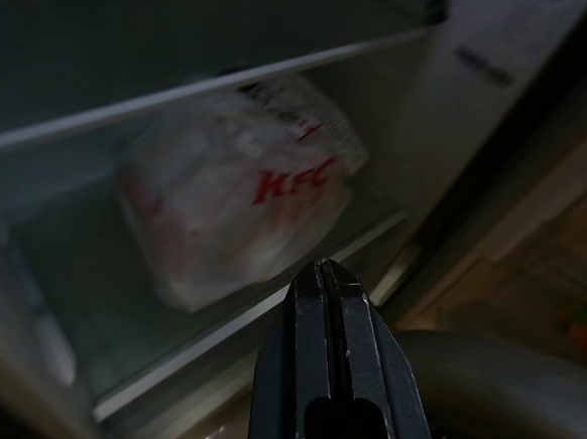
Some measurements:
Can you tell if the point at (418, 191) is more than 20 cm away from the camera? Yes.
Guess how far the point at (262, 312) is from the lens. Somewhere near 39.4 cm.
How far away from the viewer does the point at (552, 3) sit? It's about 32.8 cm away.
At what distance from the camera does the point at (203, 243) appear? Close to 34.9 cm.
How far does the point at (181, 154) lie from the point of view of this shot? Roughly 33.5 cm.
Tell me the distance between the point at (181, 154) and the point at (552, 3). Best guess: 32.2 cm.
